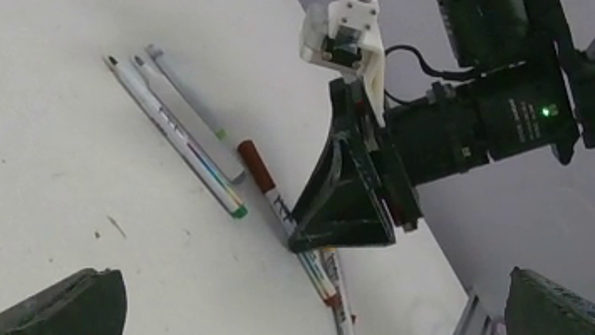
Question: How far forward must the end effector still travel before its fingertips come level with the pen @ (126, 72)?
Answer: 247 mm

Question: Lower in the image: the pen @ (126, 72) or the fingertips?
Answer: the fingertips

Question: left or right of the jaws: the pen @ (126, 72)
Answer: left

